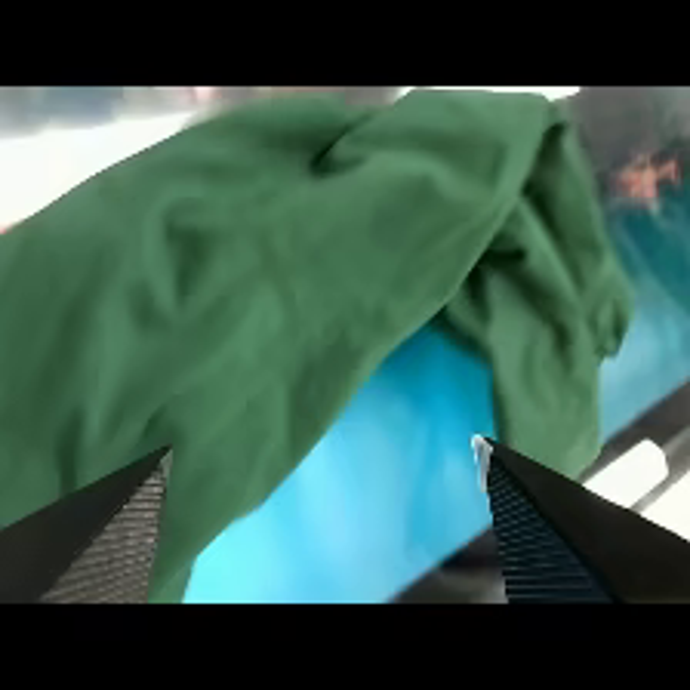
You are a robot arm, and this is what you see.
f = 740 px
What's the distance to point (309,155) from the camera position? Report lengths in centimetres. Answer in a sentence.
Point (309,155) is at a depth of 40.4 centimetres.

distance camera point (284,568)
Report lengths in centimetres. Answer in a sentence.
In this image, the depth of point (284,568) is roughly 41.3 centimetres.

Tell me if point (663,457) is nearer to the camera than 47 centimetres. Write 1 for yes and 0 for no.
0

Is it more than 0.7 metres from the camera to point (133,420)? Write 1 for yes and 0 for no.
0

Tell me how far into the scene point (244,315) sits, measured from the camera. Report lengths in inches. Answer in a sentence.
From the viewpoint of this photo, point (244,315) is 14.3 inches away.

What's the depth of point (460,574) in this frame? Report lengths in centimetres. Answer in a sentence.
In this image, the depth of point (460,574) is roughly 50.2 centimetres.

